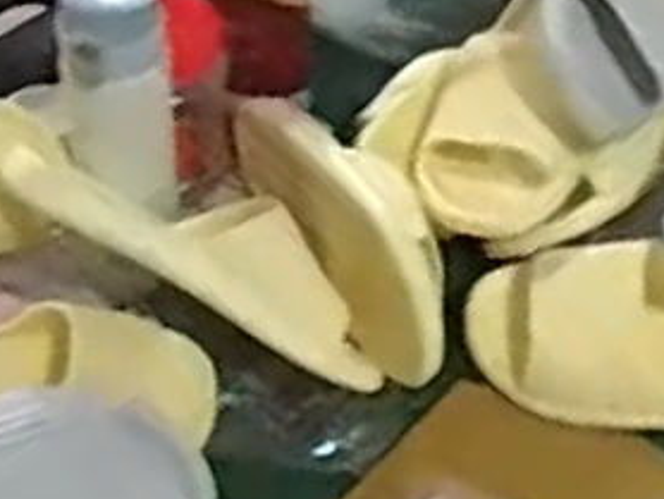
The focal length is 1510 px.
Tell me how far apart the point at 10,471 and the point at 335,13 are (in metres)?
0.521

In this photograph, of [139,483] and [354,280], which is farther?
[354,280]

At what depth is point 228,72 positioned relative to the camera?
99.3cm

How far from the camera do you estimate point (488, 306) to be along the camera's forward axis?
3.015ft

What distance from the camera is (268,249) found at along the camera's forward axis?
0.849 metres

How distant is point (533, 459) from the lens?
0.874 meters

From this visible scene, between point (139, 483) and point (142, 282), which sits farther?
point (142, 282)

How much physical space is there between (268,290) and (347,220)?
0.085m

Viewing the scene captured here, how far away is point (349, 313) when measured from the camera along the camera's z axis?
884 millimetres

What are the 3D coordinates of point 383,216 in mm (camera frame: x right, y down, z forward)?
(31, -20, 908)

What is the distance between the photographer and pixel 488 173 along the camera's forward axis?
928 millimetres

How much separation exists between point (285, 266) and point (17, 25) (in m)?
0.312

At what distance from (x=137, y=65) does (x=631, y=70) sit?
11.66 inches

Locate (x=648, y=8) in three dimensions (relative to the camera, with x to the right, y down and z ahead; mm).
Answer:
(189, -144, 910)

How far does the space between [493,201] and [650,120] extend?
0.344ft

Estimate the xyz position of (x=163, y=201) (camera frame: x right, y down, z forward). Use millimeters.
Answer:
(-107, -30, 952)

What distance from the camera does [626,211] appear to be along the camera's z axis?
928 millimetres

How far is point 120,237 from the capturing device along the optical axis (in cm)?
84.1

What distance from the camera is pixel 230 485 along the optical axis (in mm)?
892

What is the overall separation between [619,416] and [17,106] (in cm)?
39.8

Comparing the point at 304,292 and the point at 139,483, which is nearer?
the point at 139,483
